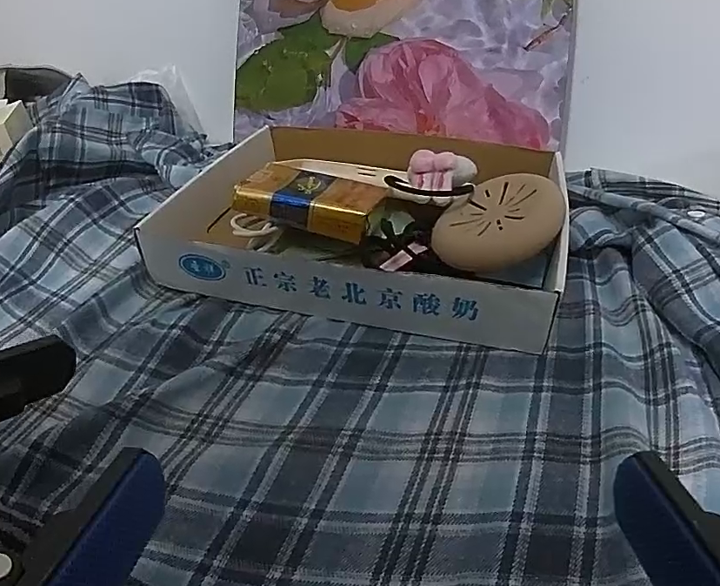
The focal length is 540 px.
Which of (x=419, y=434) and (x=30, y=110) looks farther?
(x=30, y=110)

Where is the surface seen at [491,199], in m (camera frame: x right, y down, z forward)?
(0.079, -0.056, 0.312)

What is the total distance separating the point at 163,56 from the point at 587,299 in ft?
1.70

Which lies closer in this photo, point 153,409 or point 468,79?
point 153,409

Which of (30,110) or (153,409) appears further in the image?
(30,110)

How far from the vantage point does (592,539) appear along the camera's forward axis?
0.17m

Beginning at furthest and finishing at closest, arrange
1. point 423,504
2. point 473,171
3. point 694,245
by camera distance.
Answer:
point 473,171 → point 694,245 → point 423,504

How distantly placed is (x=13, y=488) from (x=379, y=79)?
1.268ft

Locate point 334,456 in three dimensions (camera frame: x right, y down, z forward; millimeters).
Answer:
(-11, 66, 209)

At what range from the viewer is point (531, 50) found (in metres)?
0.36

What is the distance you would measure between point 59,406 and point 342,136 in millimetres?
294

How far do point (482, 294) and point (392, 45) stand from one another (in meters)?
0.26

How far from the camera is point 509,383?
24.2 cm

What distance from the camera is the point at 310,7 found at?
42.0 centimetres

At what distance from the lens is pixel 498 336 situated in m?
0.26

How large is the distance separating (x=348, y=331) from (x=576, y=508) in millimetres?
147

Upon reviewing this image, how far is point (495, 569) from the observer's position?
16.2 centimetres

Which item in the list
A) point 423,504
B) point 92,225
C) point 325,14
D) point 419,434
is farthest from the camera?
point 325,14

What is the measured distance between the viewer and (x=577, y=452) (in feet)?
0.67

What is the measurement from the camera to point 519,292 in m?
0.24

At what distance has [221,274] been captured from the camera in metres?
0.29

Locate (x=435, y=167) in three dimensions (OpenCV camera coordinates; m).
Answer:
(0.047, -0.079, 0.329)

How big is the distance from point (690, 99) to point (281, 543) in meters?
0.47
